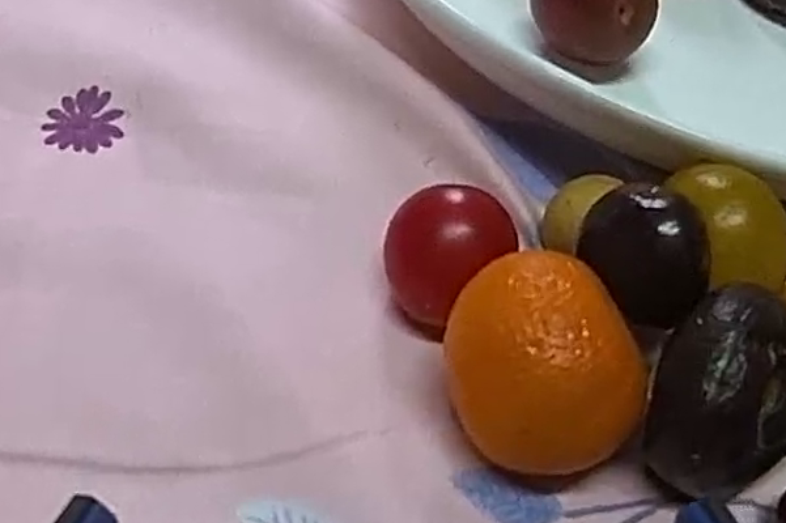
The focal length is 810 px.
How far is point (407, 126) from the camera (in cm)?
22.7
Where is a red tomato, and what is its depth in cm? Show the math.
Location: (446, 232)
Edge pixels: (393, 296), (491, 194)
Span in the image = √((491 - 393)² + (296 - 194)²) = 141 px
True span ≈ 3.2 cm
Distance = focal length · true span / span in the image = 810 · 3.2 / 141 = 18.4 cm
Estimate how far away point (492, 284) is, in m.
0.151
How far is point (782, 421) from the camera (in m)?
0.155
